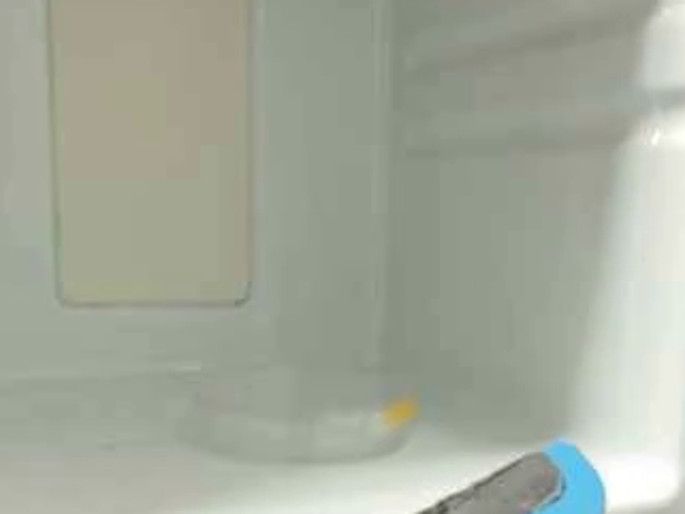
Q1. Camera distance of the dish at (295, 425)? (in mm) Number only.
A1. 366

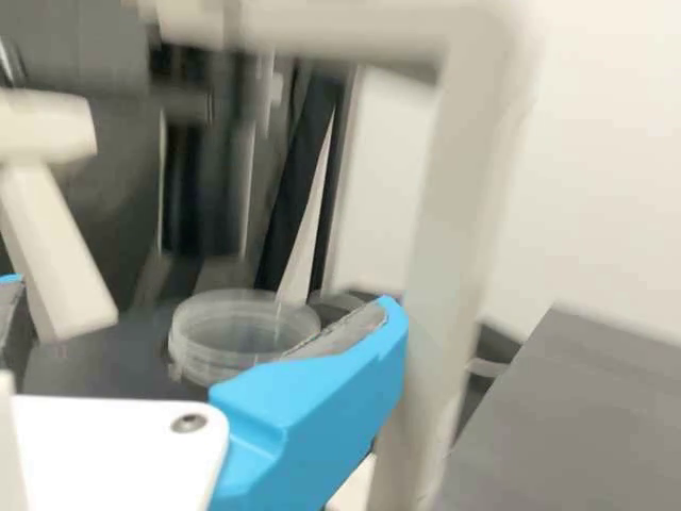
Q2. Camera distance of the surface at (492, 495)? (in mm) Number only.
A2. 264

